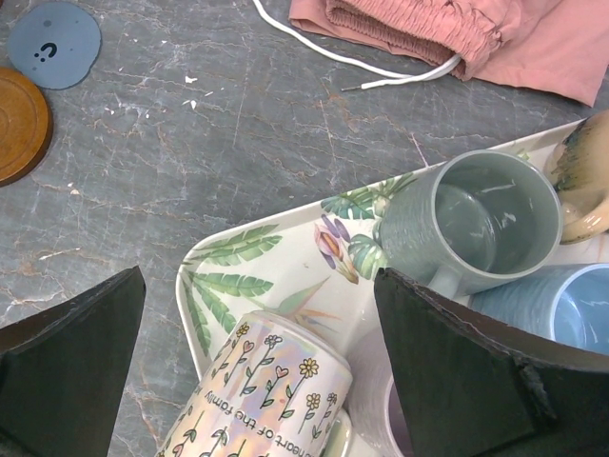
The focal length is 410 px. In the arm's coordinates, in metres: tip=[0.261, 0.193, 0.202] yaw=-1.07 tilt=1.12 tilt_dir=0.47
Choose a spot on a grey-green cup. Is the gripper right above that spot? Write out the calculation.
Grey-green cup: at (470, 226)
Where the gripper would land: (246, 304)
Error right in the picture ~ 0.186 m
Error up in the picture ~ 0.063 m
Picture right, in the arm's axes = (cos(yaw), sin(yaw)) = (cos(-1.07), sin(-1.07)) = (0.480, -0.877)
Picture up, in the arm's axes = (-sin(yaw), cos(yaw)) = (0.877, 0.480)
Move = error right * picture right + error up * picture up = 0.186 * (0.480, -0.877) + 0.063 * (0.877, 0.480) = (0.145, -0.133) m
New position = tip + move = (0.261, 0.193) + (0.145, -0.133) = (0.406, 0.060) m
Length of the move = sqrt(0.145**2 + (-0.133)**2) = 0.197 m
Lined up (within 0.02 m)? 0.197 >= 0.02, so no
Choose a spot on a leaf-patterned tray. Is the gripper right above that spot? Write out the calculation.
Leaf-patterned tray: at (290, 266)
Where the gripper would land: (246, 304)
Error right in the picture ~ 0.037 m
Error up in the picture ~ 0.031 m
Picture right, in the arm's axes = (cos(yaw), sin(yaw)) = (cos(-1.07), sin(-1.07)) = (0.480, -0.877)
Picture up, in the arm's axes = (-sin(yaw), cos(yaw)) = (0.877, 0.480)
Move = error right * picture right + error up * picture up = 0.037 * (0.480, -0.877) + 0.031 * (0.877, 0.480) = (0.045, -0.018) m
New position = tip + move = (0.261, 0.193) + (0.045, -0.018) = (0.306, 0.175) m
Length of the move = sqrt(0.045**2 + (-0.018)**2) = 0.048 m
Lined up (within 0.02 m)? 0.048 >= 0.02, so no
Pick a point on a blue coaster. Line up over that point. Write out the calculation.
Blue coaster: at (55, 37)
Where the gripper would land: (246, 304)
Error right in the picture ~ -0.177 m
Error up in the picture ~ 0.242 m
Picture right, in the arm's axes = (cos(yaw), sin(yaw)) = (cos(-1.07), sin(-1.07)) = (0.480, -0.877)
Picture up, in the arm's axes = (-sin(yaw), cos(yaw)) = (0.877, 0.480)
Move = error right * picture right + error up * picture up = -0.177 * (0.480, -0.877) + 0.242 * (0.877, 0.480) = (0.127, 0.271) m
New position = tip + move = (0.261, 0.193) + (0.127, 0.271) = (0.388, 0.464) m
Length of the move = sqrt(0.127**2 + 0.271**2) = 0.299 m
Lined up before moving (within 0.02 m)? 0.299 >= 0.02, so no
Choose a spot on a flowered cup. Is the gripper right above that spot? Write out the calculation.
Flowered cup: at (265, 402)
Where the gripper would land: (246, 304)
Error right in the picture ~ 0.009 m
Error up in the picture ~ -0.059 m
Picture right, in the arm's axes = (cos(yaw), sin(yaw)) = (cos(-1.07), sin(-1.07)) = (0.480, -0.877)
Picture up, in the arm's axes = (-sin(yaw), cos(yaw)) = (0.877, 0.480)
Move = error right * picture right + error up * picture up = 0.009 * (0.480, -0.877) + (-0.059) * (0.877, 0.480) = (-0.047, -0.036) m
New position = tip + move = (0.261, 0.193) + (-0.047, -0.036) = (0.214, 0.157) m
Length of the move = sqrt((-0.047)**2 + (-0.036)**2) = 0.059 m
Lined up (within 0.02 m)? 0.059 >= 0.02, so no
